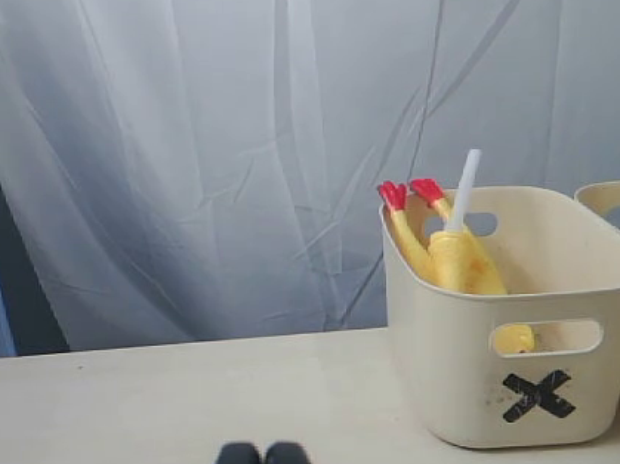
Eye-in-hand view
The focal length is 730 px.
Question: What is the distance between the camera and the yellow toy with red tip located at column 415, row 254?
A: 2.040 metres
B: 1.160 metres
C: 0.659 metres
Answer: C

